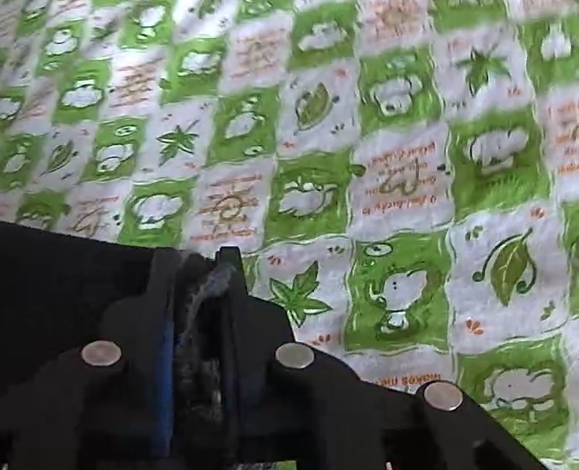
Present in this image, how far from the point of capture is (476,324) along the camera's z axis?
159 mm

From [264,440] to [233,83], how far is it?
0.22 metres

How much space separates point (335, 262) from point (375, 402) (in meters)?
0.11

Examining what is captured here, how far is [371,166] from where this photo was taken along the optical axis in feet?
0.67

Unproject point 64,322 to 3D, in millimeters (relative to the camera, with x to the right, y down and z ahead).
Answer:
(-96, 42, 196)

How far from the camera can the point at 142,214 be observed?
0.787 ft

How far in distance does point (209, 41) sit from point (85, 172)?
0.11m

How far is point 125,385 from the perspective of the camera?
8.1cm

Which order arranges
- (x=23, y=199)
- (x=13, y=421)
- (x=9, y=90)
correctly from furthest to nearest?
(x=9, y=90), (x=23, y=199), (x=13, y=421)

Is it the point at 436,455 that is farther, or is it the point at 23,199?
the point at 23,199

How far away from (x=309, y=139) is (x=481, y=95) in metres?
0.08

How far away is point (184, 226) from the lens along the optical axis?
8.98 inches

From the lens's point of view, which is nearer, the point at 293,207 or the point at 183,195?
the point at 293,207

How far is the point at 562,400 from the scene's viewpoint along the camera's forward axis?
134mm

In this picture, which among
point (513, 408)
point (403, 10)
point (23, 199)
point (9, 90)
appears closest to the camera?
point (513, 408)

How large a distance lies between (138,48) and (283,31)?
0.10 meters

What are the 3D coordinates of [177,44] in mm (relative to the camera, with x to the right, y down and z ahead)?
(-67, -117, 276)

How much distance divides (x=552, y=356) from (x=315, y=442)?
110 millimetres

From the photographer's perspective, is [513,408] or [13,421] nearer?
[13,421]

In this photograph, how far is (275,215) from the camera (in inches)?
8.33

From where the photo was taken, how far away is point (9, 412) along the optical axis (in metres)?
0.07

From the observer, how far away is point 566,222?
0.16 metres

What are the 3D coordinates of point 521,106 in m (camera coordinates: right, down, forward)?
(0.101, -0.049, 0.185)
